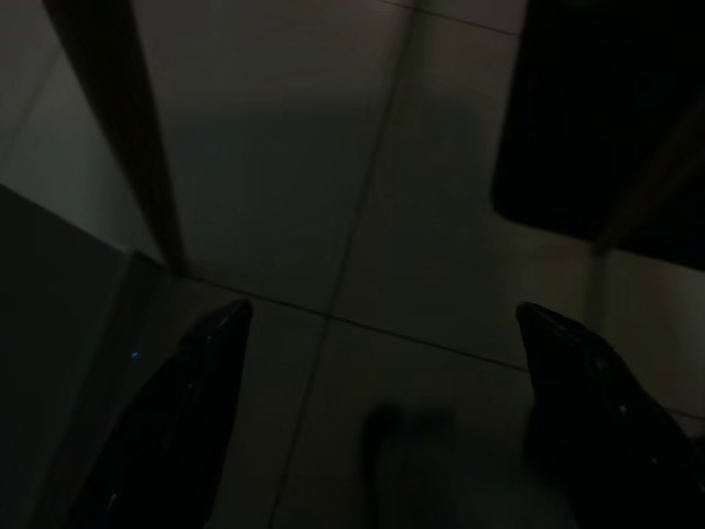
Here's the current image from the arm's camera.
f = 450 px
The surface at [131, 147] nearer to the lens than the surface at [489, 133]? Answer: Yep.
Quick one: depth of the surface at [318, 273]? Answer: 69.0 cm.
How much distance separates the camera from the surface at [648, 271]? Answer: 73.4 cm.
